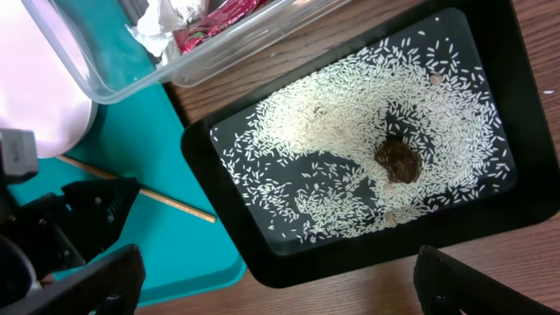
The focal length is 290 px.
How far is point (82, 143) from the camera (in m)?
0.337
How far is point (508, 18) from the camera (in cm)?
19.3
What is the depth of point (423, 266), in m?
0.090
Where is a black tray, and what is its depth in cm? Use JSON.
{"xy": [518, 208], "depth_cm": 24.3}
